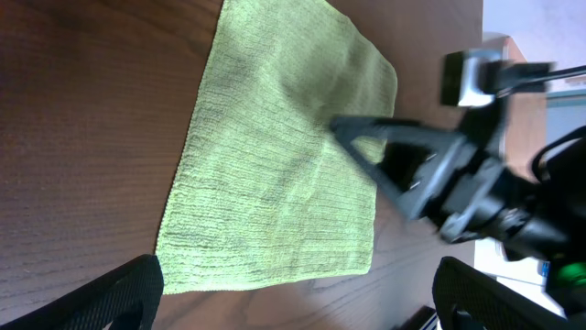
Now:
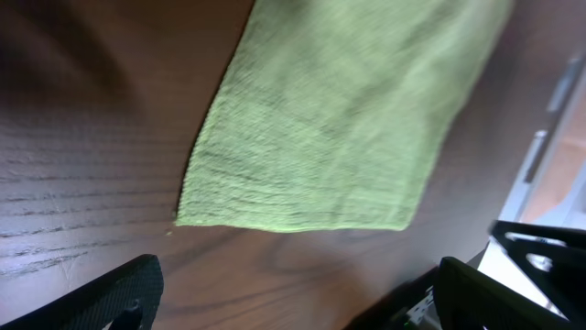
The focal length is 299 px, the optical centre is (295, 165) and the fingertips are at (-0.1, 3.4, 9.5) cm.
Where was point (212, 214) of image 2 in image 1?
[181, 282]
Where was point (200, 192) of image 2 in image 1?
[168, 264]
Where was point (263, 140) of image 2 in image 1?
[213, 216]
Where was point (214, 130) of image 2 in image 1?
[173, 215]
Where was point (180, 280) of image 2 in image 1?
out of view
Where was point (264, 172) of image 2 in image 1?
[219, 240]
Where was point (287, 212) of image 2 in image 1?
[245, 270]
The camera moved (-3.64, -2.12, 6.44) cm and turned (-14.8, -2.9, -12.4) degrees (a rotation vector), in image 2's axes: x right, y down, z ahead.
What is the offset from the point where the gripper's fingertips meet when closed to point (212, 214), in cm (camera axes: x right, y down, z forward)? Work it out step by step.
Match in image 1: (181, 282)
Lens distortion: small
With the camera's turn undone = (181, 282) rotated by (14.8, 2.9, 12.4) degrees = (191, 176)
Parallax in y = 176 − 214 = -38 px
Pixels from centre = 176 − 165 = 11 px
Depth = (focal length × move down − pixels from centre × move ahead) / parallax = (299 × (-2.12) − 11 × 6.44) / (-38) = (-633.88 − 70.84) / (-38) = -704.72 / (-38) = 18.5 cm
Right of the camera = (x − centre x) × depth / focal length = (212 − 295) × 18.5 / 299 = -5.1 cm
Down from the camera = (y − centre y) × depth / focal length = (214 − 165) × 18.5 / 299 = 3.0 cm
Offset = (right, down, depth) − fingertips = (-5.1, 3.0, 18.5) − (-0.1, 3.4, 9.5) = (-5.0, -0.4, 9.0) cm
Between the fingers? no
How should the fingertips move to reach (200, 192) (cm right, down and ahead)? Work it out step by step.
Match in image 1: (168, 264)
Lens distortion: small
With the camera's turn undone = (168, 264) rotated by (14.8, 2.9, 12.4) degrees = (181, 157)
Parallax in y = 157 − 192 = -35 px
Pixels from centre = 157 − 165 = -8 px
Depth = (focal length × move down − pixels from centre × move ahead) / parallax = (299 × (-2.12) − (-8) × 6.44) / (-35) = (-633.88 − (-51.52)) / (-35) = -582.36 / (-35) = 16.6 cm
Right of the camera = (x − centre x) × depth / focal length = (200 − 295) × 16.6 / 299 = -5.3 cm
Down from the camera = (y − centre y) × depth / focal length = (192 − 165) × 16.6 / 299 = 1.5 cm
Offset = (right, down, depth) − fingertips = (-5.3, 1.5, 16.6) − (-0.1, 3.4, 9.5) = (-5.2, -1.9, 7.1) cm
Between the fingers? no
